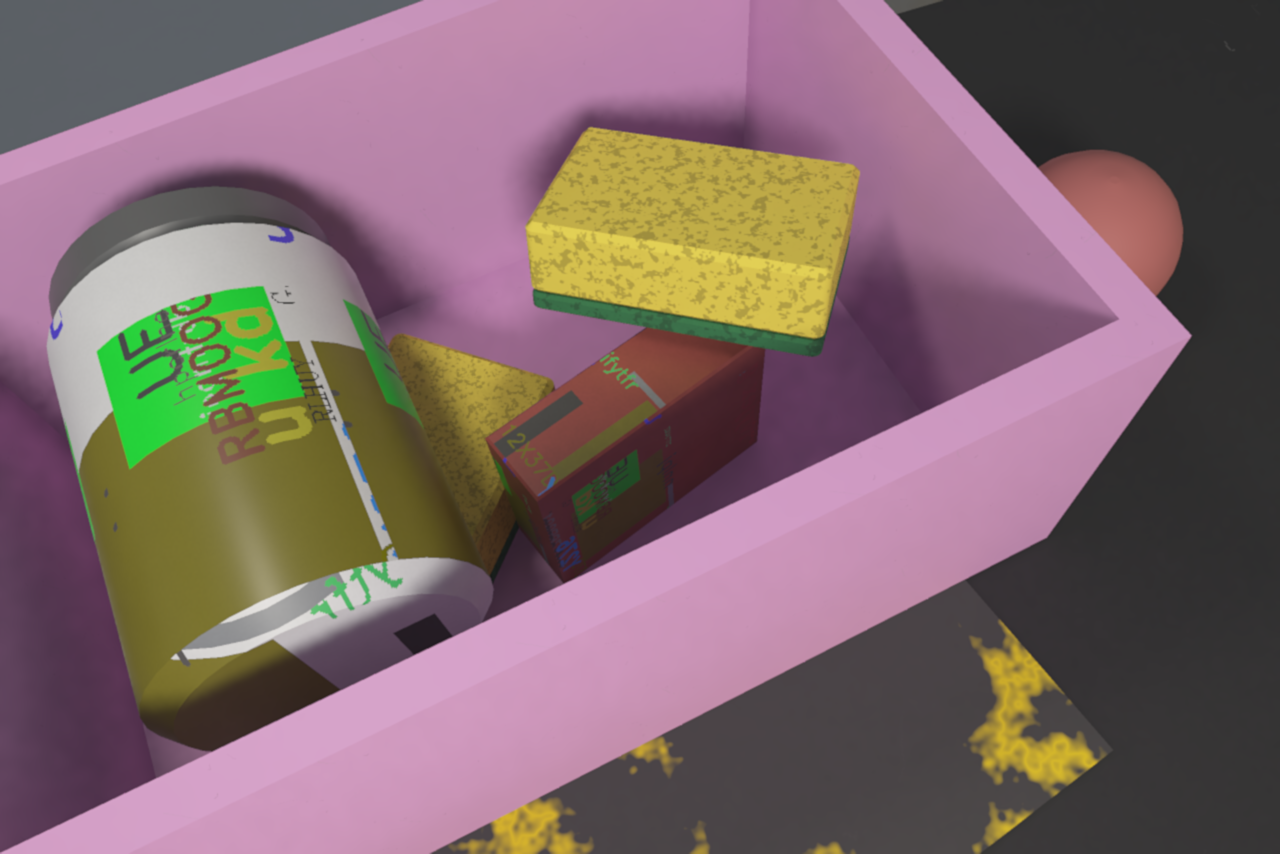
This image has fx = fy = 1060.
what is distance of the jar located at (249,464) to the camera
9.6 inches
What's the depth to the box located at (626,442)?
11.9 inches
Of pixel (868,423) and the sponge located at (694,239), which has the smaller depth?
the sponge located at (694,239)
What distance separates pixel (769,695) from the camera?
13.0 inches
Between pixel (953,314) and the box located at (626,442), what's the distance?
4.3 inches
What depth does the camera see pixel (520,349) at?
15.6 inches
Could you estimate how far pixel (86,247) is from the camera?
11.1 inches
